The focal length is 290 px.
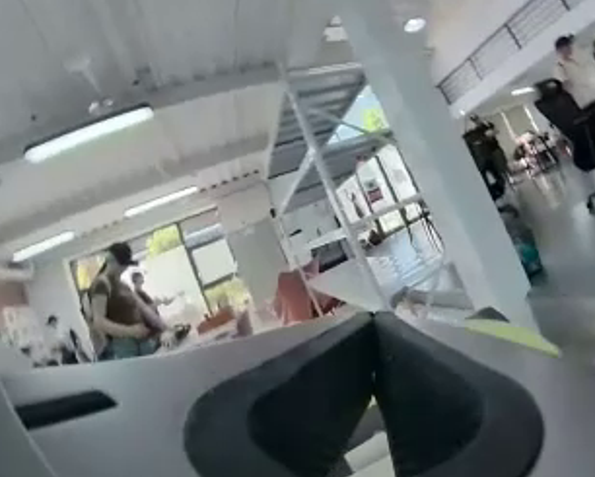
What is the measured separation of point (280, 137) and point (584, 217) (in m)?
2.497

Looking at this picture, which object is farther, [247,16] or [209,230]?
[209,230]

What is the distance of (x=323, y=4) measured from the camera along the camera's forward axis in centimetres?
182.1

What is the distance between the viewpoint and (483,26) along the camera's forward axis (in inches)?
201.04

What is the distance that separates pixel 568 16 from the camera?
3.110 m

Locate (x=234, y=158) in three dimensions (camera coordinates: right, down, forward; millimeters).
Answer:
(-1042, -1240, 4679)

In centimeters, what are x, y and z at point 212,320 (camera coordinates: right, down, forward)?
(-61.3, 59.2, 220.3)

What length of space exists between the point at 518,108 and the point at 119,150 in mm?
9052

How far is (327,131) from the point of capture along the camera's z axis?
251.4cm

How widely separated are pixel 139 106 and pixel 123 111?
14.2 cm

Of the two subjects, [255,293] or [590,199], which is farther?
[255,293]

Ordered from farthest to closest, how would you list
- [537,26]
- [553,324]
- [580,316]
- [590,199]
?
[537,26]
[590,199]
[553,324]
[580,316]

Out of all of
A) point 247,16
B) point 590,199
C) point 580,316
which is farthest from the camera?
point 247,16

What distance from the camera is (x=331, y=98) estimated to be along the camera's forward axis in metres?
1.858

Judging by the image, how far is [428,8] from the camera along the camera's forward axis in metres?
5.777

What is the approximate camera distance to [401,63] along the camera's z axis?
1.257m

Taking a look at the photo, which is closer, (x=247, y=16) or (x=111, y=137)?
(x=247, y=16)

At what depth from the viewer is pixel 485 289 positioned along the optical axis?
1.265m

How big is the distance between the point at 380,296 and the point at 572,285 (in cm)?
97.6

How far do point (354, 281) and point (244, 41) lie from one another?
235.8 centimetres

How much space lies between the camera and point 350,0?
50.17 inches

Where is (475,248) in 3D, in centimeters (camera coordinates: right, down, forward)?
(81.7, 7.6, 122.2)

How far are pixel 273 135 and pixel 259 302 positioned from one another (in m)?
4.297
